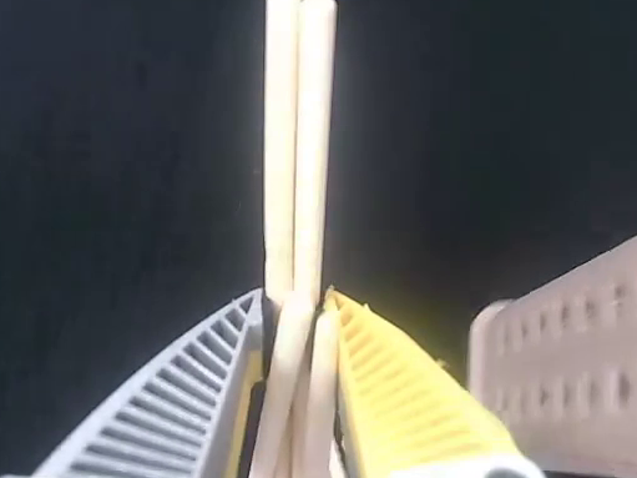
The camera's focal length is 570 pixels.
In camera coordinates, the spot at pixel 554,200 has a depth of 31.5 centimeters.
From where the picture was taken, the spot at pixel 97,191 is about 29.3 centimeters away.
Relative to the camera, the spot at pixel 517,407 sits at a depth of 22.3 centimeters.
